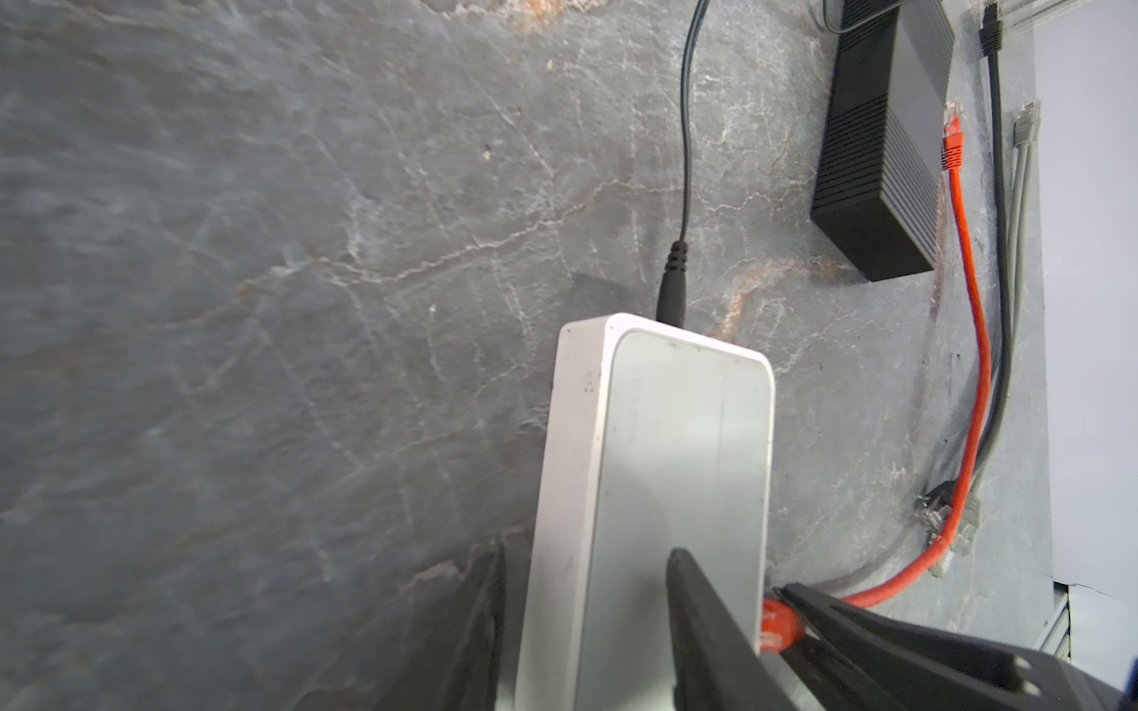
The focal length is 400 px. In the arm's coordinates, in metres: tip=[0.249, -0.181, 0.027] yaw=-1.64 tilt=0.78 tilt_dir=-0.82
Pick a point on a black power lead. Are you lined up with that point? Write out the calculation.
Black power lead: pixel (673, 277)
Going straight down, the gripper lands at: (572, 581)
Error right in the image ≈ 0.036 m
Error up in the image ≈ 0.073 m
Image right, in the arm's axes = (cos(yaw), sin(yaw)) = (cos(-1.64), sin(-1.64)) = (-0.069, -0.998)
Image up, in the arm's axes = (-sin(yaw), cos(yaw)) = (0.998, -0.069)
Move = error right · image right + error up · image up = 0.036 · (-0.069, -0.998) + 0.073 · (0.998, -0.069) = (0.070, -0.041) m
Target = tip + move = (0.249, -0.181) + (0.070, -0.041) = (0.319, -0.222) m
Length of the move = √(0.070² + (-0.041)²) = 0.081 m
Lined up (within 0.02 m)? 0.081 ≥ 0.02, so no
